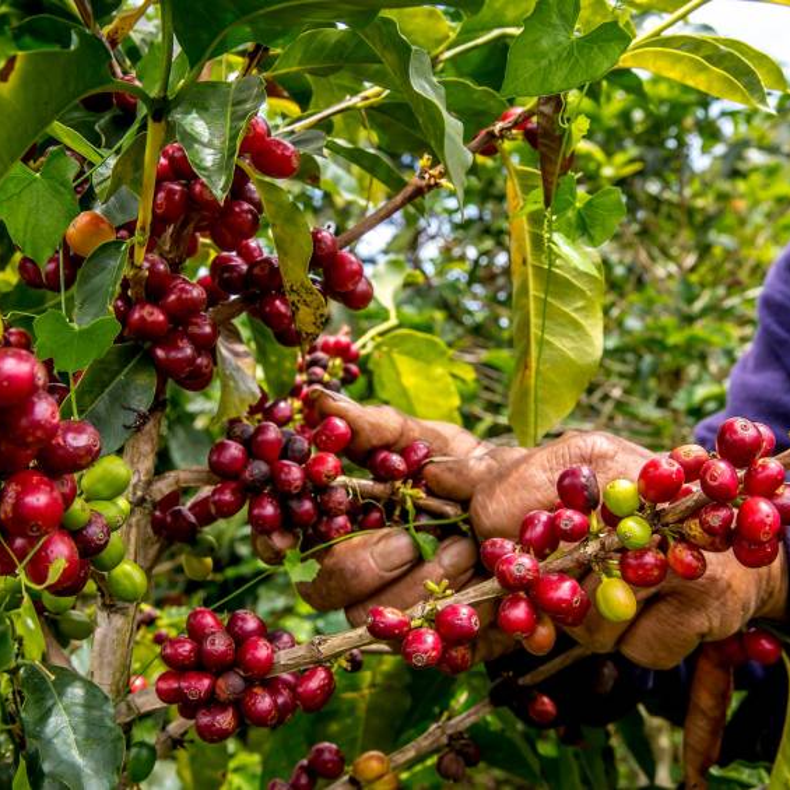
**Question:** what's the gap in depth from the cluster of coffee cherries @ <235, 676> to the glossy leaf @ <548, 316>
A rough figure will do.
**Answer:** 98 mm

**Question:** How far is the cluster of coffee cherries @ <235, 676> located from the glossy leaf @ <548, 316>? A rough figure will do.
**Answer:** 189 mm

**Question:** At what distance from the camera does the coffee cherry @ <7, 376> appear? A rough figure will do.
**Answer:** 304 mm

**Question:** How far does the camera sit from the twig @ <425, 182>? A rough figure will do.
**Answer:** 425 mm

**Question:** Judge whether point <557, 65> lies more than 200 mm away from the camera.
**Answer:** yes

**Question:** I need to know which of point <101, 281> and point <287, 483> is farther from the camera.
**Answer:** point <287, 483>

